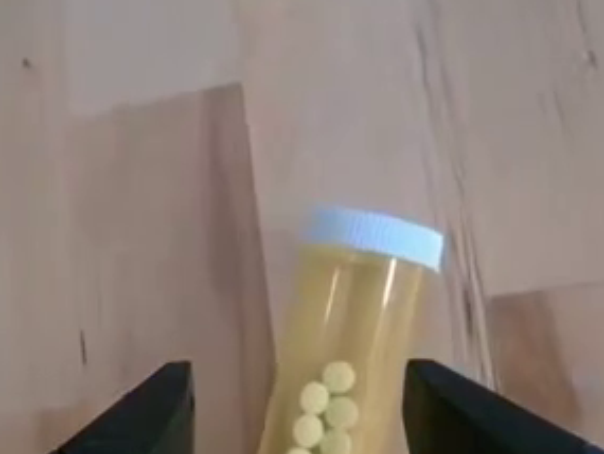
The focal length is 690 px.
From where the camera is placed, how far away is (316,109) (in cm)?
15.3

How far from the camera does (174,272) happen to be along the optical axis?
15.1 cm

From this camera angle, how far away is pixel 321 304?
5.36 inches

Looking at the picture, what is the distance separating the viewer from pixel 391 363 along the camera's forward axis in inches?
5.48

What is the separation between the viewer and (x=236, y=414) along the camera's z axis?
142mm

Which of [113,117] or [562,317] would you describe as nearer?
[562,317]

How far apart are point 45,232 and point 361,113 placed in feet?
0.26

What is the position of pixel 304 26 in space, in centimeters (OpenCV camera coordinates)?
(0.0, -4.5, 15.8)

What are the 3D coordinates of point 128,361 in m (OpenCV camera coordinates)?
(-0.039, 0.030, 0.148)

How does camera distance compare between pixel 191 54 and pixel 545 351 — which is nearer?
pixel 545 351

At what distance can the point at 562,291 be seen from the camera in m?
0.14

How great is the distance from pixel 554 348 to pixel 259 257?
62 mm

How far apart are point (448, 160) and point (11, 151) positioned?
0.10m

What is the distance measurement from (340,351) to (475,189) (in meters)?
0.04

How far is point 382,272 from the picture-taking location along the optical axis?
0.13 meters

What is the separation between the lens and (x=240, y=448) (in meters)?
0.14
